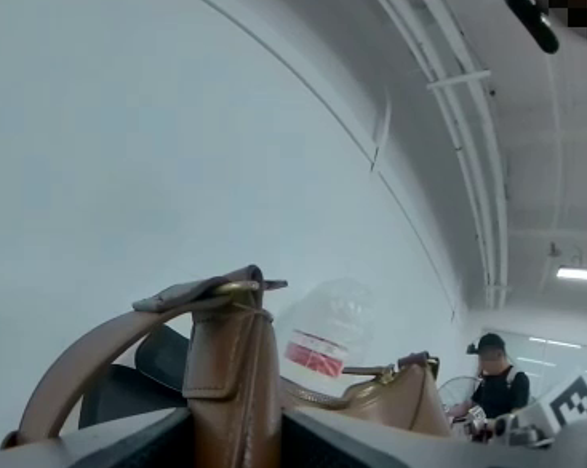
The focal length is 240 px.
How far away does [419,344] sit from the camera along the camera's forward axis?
1.869m

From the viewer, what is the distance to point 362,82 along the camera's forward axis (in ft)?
4.815

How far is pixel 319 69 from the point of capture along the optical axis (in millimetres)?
1169

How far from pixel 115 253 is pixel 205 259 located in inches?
9.76

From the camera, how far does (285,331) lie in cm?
77.7

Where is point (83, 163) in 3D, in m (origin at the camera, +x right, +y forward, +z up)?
(-0.489, 0.451, 0.202)

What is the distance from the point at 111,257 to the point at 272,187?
1.875 feet

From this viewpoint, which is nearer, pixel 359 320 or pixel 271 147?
pixel 359 320

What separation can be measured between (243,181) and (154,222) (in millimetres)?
324

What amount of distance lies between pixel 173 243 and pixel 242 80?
651 millimetres

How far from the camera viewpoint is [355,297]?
2.525 feet

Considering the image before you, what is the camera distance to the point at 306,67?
3.578 feet

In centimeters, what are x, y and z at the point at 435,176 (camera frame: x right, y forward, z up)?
(120.4, 202.7, 51.1)

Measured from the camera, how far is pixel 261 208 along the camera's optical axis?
81.7 cm

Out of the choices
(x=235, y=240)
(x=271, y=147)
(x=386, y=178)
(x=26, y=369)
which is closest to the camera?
(x=26, y=369)

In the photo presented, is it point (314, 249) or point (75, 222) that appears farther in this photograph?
point (314, 249)

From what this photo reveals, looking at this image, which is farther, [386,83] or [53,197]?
[386,83]

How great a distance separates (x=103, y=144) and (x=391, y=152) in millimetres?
1587

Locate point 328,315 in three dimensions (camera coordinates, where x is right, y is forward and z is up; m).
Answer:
(0.115, 0.726, -0.247)

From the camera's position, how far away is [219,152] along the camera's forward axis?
73.0 centimetres

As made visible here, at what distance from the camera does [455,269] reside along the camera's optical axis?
2.672 metres

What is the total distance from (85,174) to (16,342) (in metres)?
0.435

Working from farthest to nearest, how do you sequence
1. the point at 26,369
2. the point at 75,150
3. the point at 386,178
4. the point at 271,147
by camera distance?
the point at 386,178
the point at 271,147
the point at 75,150
the point at 26,369
